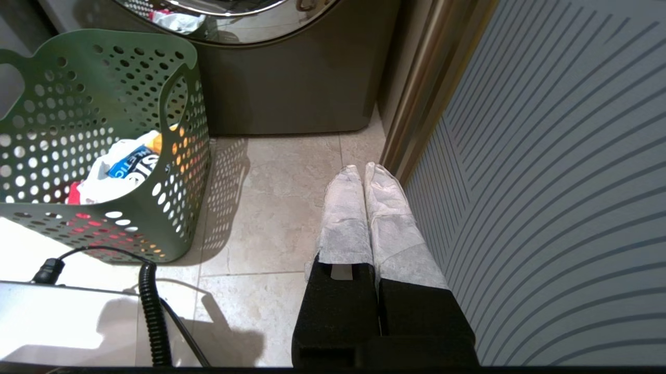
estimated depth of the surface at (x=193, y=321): 25.4 inches
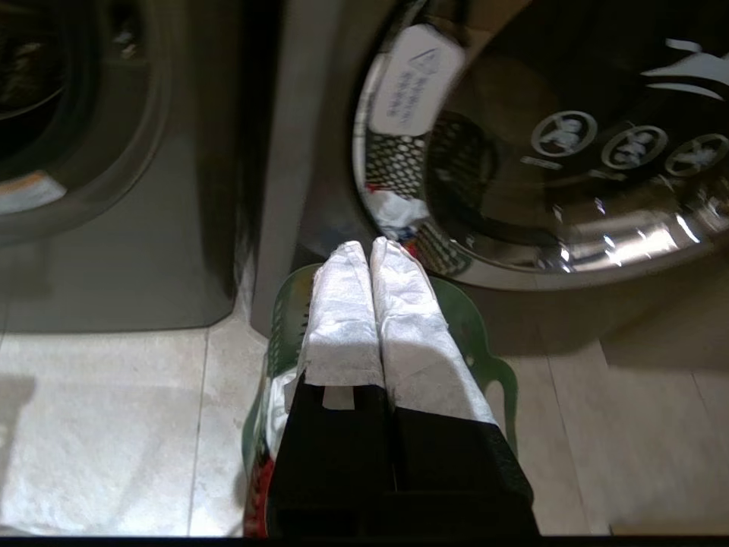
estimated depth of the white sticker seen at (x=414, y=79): 15.6 inches
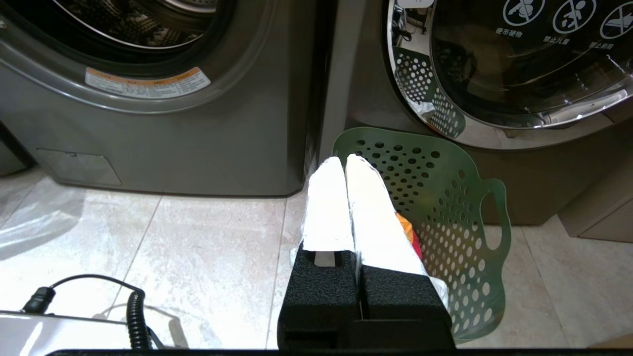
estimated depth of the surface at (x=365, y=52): 21.0 inches
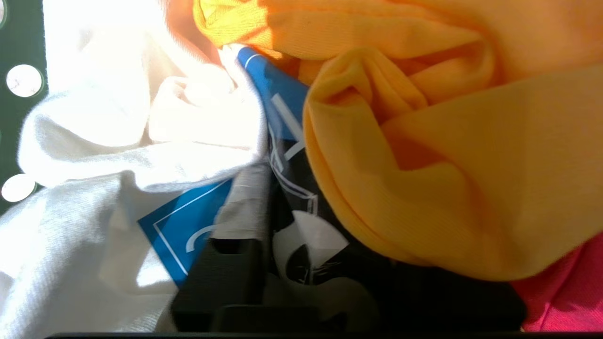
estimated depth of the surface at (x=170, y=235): 4.4 inches
